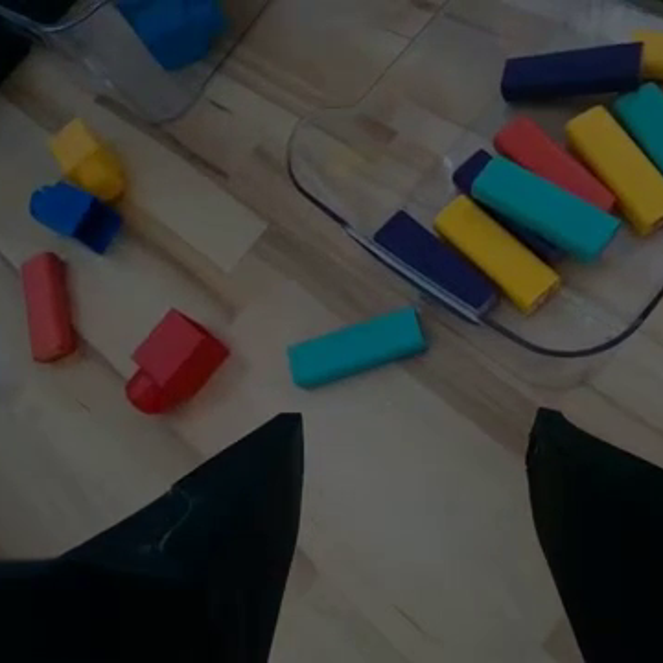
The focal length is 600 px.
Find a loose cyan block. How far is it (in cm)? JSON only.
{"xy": [352, 347], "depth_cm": 32.9}
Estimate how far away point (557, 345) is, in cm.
31.4
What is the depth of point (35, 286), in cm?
40.2
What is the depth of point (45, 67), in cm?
49.6
